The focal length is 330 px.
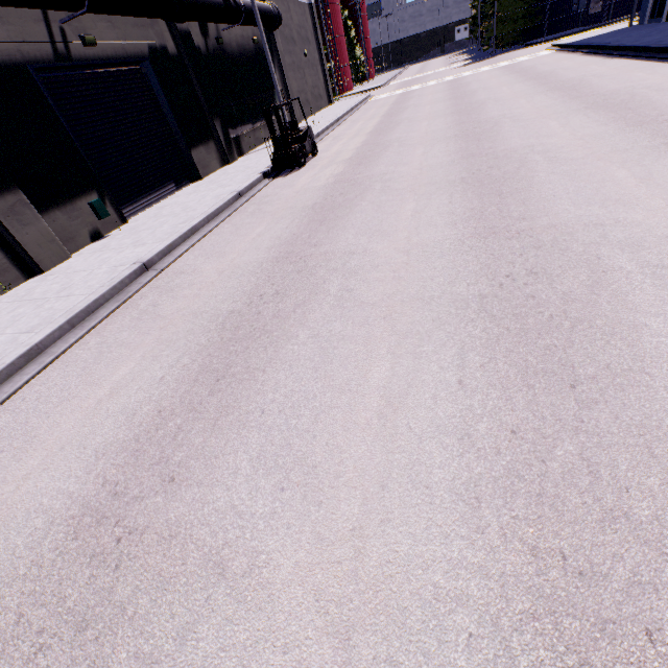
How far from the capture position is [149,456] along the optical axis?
3.46 metres

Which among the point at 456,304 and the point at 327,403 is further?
the point at 456,304

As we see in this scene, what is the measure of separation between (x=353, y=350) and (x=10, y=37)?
12.7 meters

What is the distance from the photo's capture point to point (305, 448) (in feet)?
10.2

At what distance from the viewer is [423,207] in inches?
278

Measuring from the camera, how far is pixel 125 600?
96.1 inches

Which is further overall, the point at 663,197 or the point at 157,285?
the point at 157,285

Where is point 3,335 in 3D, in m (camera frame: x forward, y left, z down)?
(6.30, 6.23, 0.03)

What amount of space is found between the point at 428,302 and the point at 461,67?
42747mm

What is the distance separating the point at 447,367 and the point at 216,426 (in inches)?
98.8

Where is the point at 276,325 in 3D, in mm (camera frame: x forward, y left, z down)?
(4844, 840, -129)

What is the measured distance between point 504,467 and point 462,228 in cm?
448

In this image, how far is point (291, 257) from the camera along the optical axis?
6.63m

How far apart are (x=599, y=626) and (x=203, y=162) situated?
1836 cm

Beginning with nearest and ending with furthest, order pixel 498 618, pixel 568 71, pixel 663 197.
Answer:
pixel 498 618
pixel 663 197
pixel 568 71

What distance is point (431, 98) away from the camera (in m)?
20.7

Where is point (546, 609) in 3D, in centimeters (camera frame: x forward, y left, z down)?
(189, -120, 155)

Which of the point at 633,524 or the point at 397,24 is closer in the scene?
the point at 633,524

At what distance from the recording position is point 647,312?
339cm

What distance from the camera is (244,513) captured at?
9.02 ft

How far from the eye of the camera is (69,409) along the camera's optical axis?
4.43m

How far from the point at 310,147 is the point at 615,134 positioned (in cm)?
1035

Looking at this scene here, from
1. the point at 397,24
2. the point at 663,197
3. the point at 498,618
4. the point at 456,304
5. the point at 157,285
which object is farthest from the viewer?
the point at 397,24
